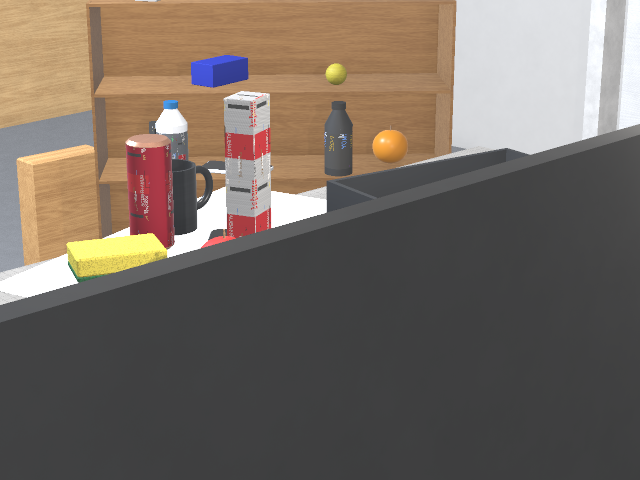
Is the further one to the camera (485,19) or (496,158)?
(485,19)

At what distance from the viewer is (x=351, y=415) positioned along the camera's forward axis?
2.598ft

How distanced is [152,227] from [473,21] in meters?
3.58

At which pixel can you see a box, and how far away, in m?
(247, 163), 1.410 m

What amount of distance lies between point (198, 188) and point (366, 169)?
15.23 inches

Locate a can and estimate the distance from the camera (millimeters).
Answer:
(150, 187), 1477 millimeters

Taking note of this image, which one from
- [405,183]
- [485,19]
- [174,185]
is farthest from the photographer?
[485,19]

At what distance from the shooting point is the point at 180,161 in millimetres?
1600

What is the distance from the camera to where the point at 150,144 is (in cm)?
146.4

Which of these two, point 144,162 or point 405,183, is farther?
point 405,183

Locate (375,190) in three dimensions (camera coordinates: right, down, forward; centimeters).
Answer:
(7.4, -6.6, 168.4)

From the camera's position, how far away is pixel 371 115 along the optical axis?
9.042 feet

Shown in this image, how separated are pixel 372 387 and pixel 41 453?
0.796 feet

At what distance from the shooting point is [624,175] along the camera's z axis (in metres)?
0.95

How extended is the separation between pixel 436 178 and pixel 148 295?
1.12 meters

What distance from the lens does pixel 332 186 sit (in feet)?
5.36

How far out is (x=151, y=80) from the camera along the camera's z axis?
2654 millimetres

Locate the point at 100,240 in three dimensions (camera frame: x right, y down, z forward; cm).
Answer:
(-25.3, 0.1, 146.1)

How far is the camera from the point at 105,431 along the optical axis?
2.149 ft
